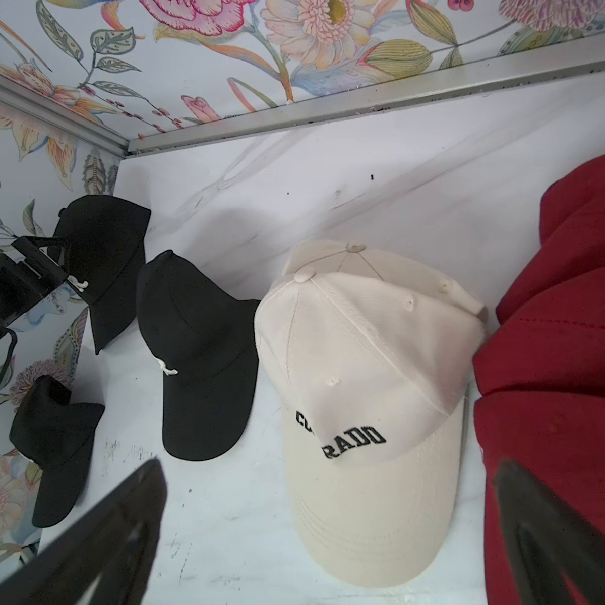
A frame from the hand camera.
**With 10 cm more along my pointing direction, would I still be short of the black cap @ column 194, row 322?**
yes

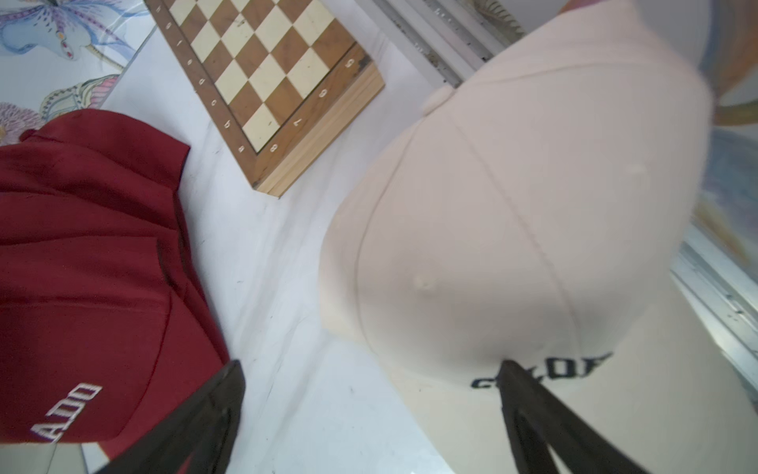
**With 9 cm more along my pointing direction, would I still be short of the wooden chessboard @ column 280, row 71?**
yes

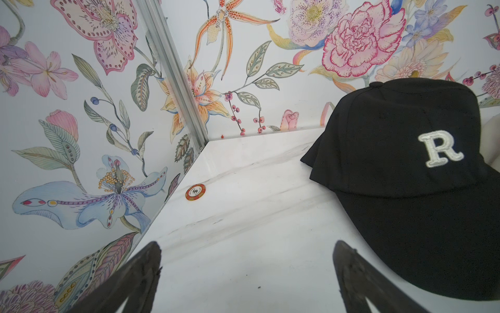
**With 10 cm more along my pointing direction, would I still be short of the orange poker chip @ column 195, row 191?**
yes

